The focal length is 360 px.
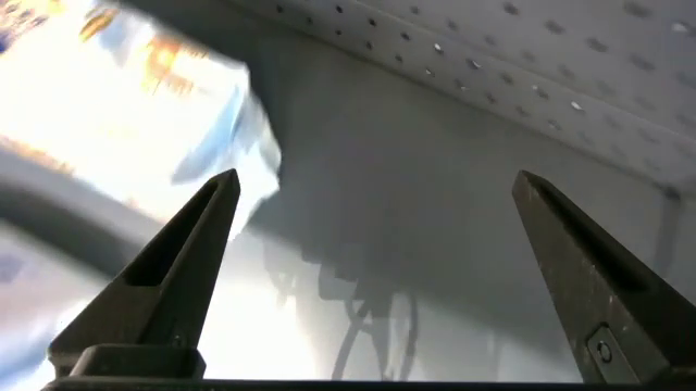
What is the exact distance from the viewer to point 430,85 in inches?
10.93

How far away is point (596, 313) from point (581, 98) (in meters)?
0.200

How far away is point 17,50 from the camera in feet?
0.523

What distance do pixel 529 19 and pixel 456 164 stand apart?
102 millimetres

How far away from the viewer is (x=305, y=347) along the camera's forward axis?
227mm

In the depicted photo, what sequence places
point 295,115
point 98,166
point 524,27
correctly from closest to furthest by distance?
point 98,166 → point 524,27 → point 295,115

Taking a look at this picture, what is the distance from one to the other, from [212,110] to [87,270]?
16.5cm

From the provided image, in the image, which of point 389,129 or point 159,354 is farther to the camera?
point 389,129

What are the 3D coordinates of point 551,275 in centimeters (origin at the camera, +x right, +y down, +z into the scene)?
(6.0, 2.2, 10.3)

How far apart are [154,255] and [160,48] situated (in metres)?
0.117

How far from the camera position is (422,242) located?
9.81 inches

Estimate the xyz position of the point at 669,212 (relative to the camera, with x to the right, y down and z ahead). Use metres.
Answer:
(0.241, 0.010, 0.265)

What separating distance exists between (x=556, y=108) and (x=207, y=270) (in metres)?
0.250

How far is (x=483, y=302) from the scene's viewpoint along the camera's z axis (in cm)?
24.0

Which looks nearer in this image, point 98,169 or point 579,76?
point 98,169

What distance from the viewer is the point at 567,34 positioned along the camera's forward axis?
0.664 feet

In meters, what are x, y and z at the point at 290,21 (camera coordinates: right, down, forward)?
(-0.043, -0.141, 0.283)

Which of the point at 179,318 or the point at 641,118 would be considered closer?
the point at 179,318

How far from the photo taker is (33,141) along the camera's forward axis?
0.487 feet

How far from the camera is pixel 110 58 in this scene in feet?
0.520

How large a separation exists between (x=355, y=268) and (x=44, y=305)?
0.544 feet

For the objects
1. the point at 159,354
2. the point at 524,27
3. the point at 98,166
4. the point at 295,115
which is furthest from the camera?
the point at 295,115

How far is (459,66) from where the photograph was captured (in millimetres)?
253
